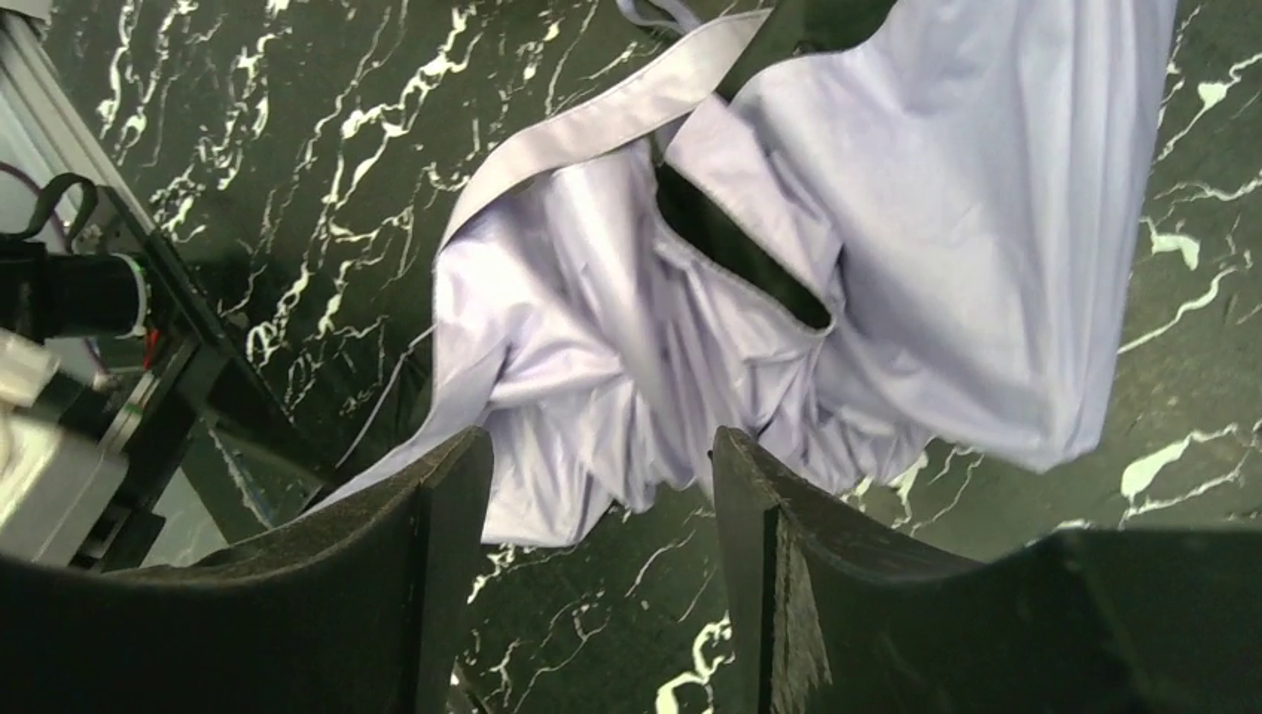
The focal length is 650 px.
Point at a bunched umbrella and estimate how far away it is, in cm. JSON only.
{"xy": [670, 327], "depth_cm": 21.6}
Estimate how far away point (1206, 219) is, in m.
0.214
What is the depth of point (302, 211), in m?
0.414
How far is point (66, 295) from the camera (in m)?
0.437
